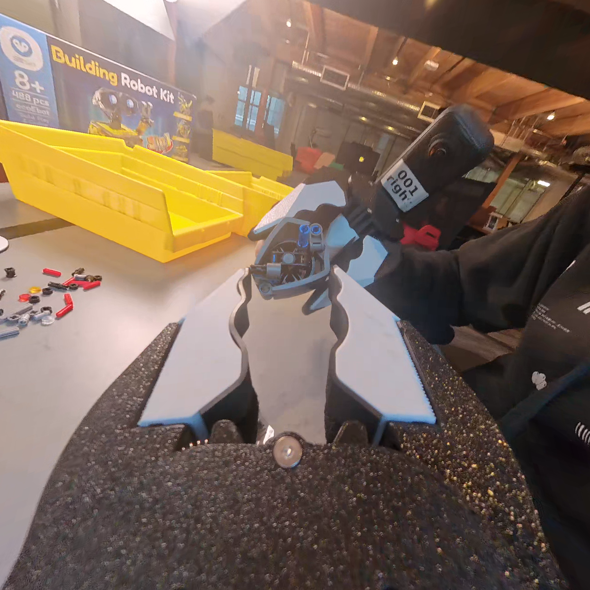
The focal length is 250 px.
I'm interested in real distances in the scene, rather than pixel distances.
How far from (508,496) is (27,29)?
2.202ft

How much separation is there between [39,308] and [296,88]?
617.3 cm

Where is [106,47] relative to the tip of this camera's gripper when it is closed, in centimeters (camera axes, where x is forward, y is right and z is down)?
(29.1, -33.9, -42.9)

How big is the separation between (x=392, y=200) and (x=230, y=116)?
384.9cm

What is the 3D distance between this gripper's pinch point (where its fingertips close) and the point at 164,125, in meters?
0.61

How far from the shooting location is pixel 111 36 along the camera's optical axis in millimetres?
448

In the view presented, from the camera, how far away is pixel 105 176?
11.97 inches

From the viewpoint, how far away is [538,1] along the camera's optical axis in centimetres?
250.9

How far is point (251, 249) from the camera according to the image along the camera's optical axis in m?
0.49

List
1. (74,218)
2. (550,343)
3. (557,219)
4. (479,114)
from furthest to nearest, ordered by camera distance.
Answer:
(479,114) > (74,218) > (557,219) > (550,343)

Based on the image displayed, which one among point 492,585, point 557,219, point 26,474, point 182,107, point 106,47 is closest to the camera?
point 492,585

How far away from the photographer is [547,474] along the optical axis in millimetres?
185

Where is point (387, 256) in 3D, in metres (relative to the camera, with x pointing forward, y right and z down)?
(0.203, 0.076, -0.031)

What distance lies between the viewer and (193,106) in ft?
1.89

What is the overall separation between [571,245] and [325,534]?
37.1 cm

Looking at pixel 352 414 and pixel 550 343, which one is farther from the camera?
pixel 550 343

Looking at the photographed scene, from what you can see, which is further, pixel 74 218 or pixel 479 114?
pixel 479 114

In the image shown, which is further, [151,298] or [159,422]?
[151,298]

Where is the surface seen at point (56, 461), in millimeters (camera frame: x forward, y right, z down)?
(142, -137, 95)

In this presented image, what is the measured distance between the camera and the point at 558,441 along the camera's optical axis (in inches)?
7.44

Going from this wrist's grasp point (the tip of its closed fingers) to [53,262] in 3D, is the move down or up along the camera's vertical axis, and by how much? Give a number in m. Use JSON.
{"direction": "up", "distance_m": 0.023}

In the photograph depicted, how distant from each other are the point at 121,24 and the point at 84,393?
2.149 ft

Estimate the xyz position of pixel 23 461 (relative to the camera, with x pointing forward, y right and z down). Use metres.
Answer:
(0.138, -0.152, 0.093)

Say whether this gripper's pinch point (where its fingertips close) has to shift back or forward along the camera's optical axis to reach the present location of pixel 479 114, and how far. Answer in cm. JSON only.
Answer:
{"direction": "forward", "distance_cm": 432.8}

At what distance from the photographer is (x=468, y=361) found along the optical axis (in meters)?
0.39

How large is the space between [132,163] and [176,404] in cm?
61.4

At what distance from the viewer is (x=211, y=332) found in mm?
88
